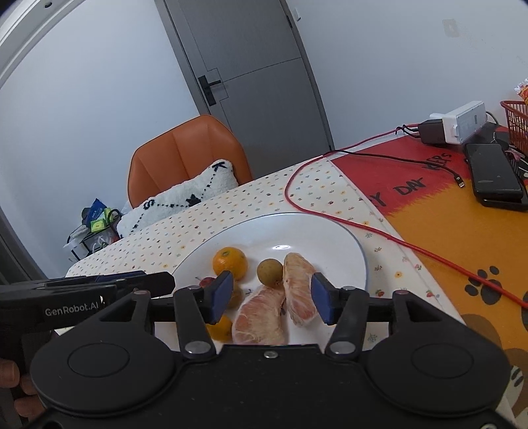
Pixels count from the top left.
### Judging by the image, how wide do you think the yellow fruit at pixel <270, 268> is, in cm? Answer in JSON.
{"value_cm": 2.3}

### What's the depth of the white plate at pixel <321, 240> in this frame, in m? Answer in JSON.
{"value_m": 0.244}

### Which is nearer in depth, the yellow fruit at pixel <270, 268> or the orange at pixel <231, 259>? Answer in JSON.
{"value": "yellow fruit"}

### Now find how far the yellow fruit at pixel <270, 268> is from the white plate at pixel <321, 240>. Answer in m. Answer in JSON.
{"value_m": 0.064}

